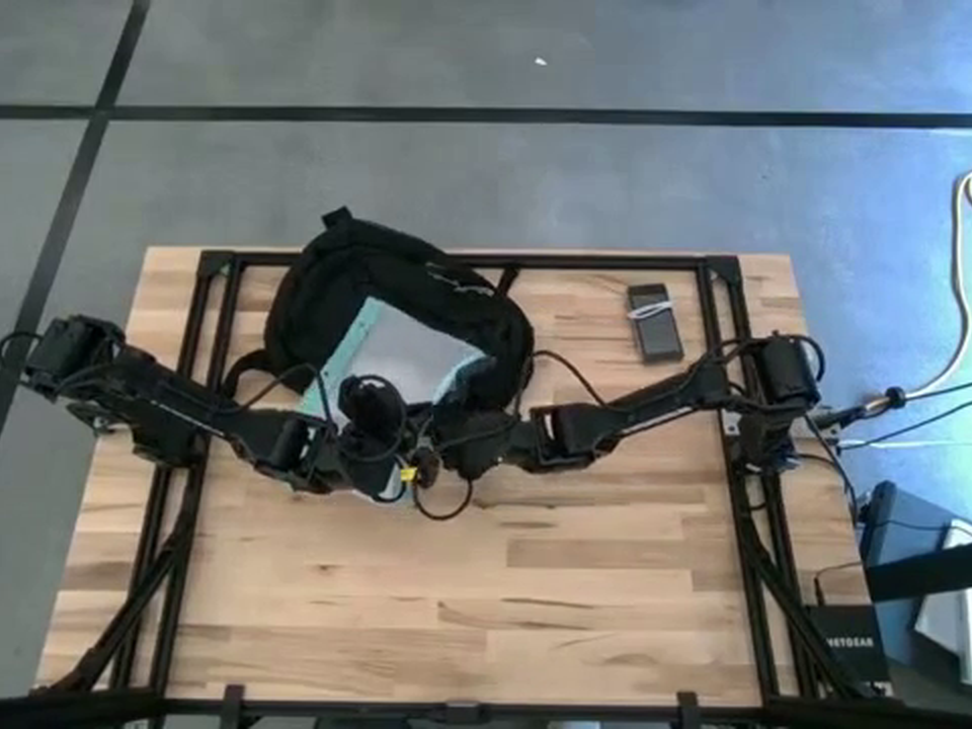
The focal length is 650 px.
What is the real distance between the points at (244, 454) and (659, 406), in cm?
47.8
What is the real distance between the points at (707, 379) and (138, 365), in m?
0.605
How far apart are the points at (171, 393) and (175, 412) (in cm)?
2.0
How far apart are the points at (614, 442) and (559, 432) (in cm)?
6.8
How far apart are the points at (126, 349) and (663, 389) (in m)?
0.586
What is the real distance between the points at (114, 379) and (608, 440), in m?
0.555
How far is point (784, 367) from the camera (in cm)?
69.1
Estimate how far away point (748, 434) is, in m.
0.916
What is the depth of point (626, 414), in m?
0.760
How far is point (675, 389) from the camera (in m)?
0.722
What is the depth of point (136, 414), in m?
0.830
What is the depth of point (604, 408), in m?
0.784
